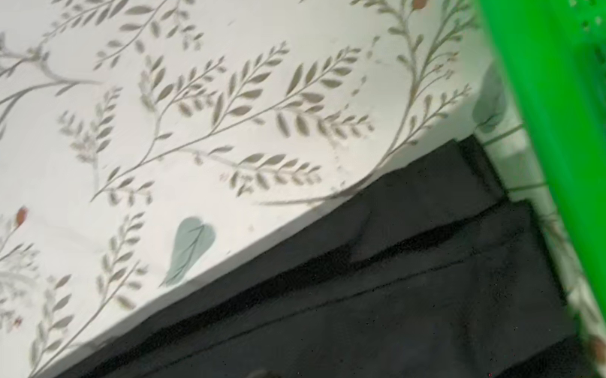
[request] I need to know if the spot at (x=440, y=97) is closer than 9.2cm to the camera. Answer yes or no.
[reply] No
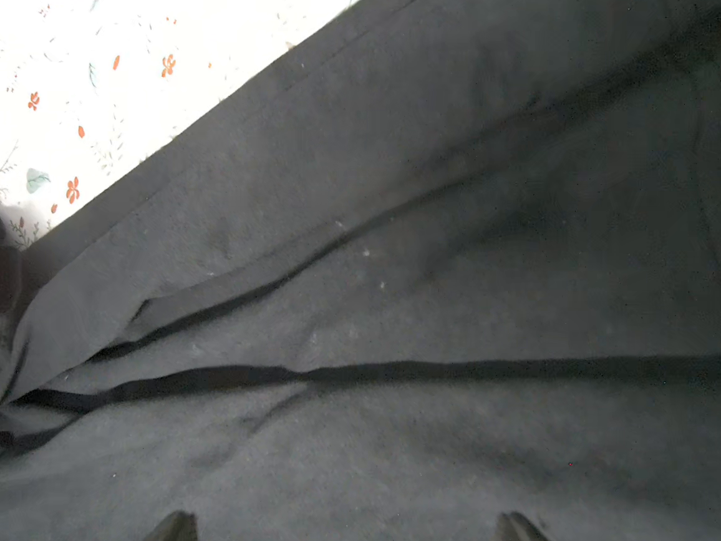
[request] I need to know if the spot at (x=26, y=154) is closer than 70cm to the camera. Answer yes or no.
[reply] Yes
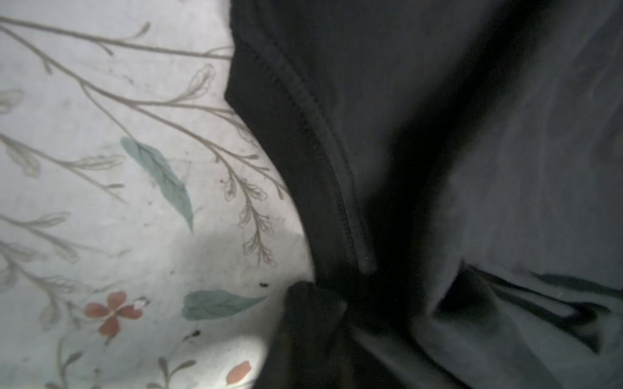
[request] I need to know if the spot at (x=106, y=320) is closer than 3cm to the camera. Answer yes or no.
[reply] No
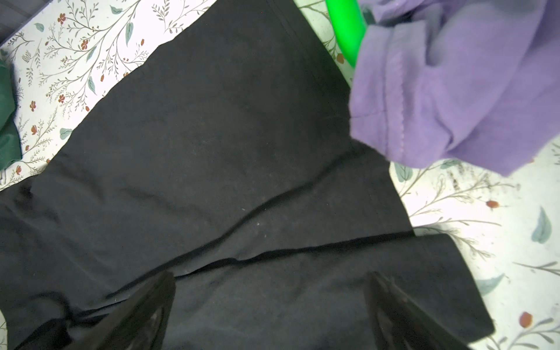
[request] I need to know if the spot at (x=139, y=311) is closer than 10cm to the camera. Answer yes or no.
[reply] Yes
